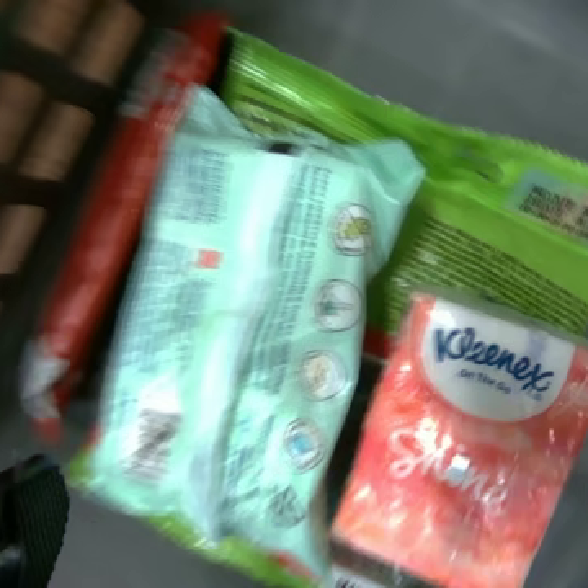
Question: Suppose another picture is butted against this photo's left edge. Is the red-and-white Kleenex tissue pack nearer that shared border than the opposite edge?
(A) no (B) yes
Answer: (A) no

Question: Reading the photo row by row from the bottom, which of the red-and-white Kleenex tissue pack or the lime-green pouch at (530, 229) would you reach first?
(A) the lime-green pouch (B) the red-and-white Kleenex tissue pack
Answer: (B) the red-and-white Kleenex tissue pack

Question: Suppose the lime-green pouch gets bumped leftward in the photo. Does that move it toward the centre?
(A) no (B) yes
Answer: (B) yes

